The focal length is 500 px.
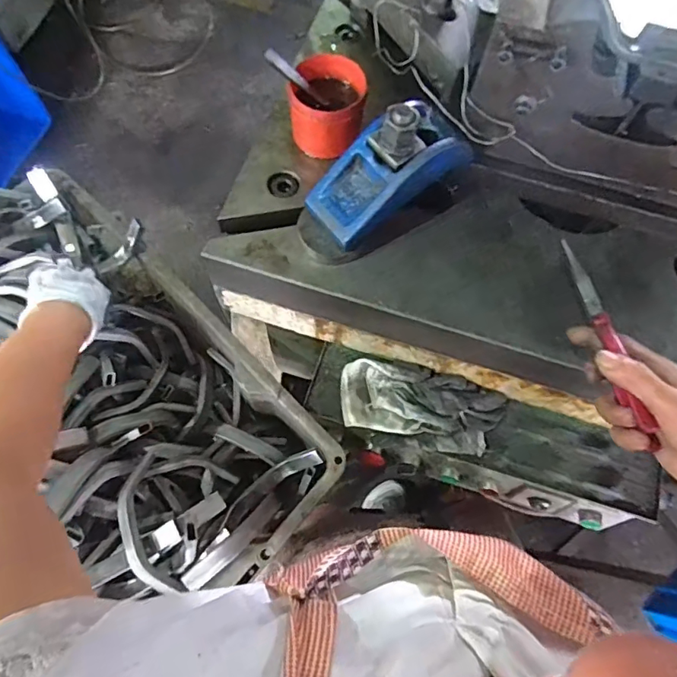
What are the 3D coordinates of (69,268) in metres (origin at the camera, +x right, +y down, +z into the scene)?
(-0.287, -0.075, 0.529)

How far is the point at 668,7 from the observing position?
65.5 cm

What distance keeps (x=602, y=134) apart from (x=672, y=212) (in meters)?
0.123

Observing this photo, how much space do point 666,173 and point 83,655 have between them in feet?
1.855

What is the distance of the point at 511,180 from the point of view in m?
0.515

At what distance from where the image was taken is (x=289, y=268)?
49.6 cm

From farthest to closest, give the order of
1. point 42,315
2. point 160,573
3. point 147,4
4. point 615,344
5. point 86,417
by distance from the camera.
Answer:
point 147,4 → point 86,417 → point 160,573 → point 42,315 → point 615,344

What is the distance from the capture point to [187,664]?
0.619 ft

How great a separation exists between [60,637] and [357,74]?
51.2 cm

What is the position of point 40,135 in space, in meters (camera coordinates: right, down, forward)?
(-0.935, -0.639, 1.557)

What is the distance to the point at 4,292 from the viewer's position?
1.876 feet

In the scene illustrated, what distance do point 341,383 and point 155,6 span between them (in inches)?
73.99

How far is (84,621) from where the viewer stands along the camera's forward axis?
197 millimetres

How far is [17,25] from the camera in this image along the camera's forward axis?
1.650m

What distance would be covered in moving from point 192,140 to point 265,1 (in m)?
0.619

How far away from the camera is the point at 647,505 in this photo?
0.570m

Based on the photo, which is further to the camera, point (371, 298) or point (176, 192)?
point (176, 192)

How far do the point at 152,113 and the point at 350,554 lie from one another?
1.726m

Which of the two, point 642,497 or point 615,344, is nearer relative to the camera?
point 615,344

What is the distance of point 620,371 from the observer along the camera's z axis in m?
0.339

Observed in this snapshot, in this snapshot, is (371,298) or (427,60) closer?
(371,298)

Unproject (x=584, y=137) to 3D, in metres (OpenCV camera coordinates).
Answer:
(0.229, -0.188, 0.463)

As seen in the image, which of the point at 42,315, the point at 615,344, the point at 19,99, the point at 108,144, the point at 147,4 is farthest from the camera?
the point at 147,4
